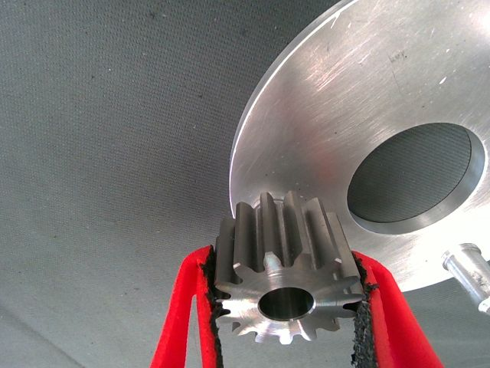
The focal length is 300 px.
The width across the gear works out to 0.037 meters.
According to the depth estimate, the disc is 0.089 meters from the camera.
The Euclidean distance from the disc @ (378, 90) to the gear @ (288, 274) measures 0.060 meters.
